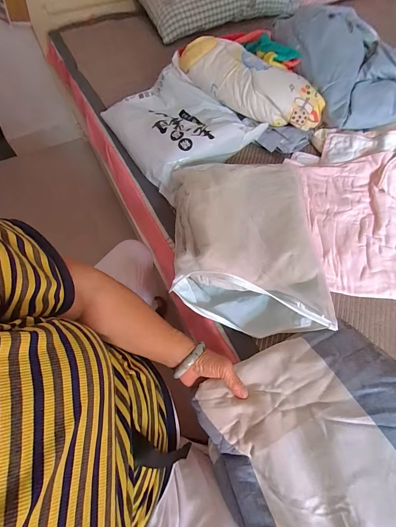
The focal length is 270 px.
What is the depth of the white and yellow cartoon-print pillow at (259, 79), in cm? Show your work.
Edge pixels: (183, 49), (321, 121)
True size ≈ 40.0 cm
Size in the image = √((321 - 183)² + (121 - 49)²) = 156 px
Depth = focal length × true size / size in the image = 270 × 40.0 / 156 = 69.2 cm
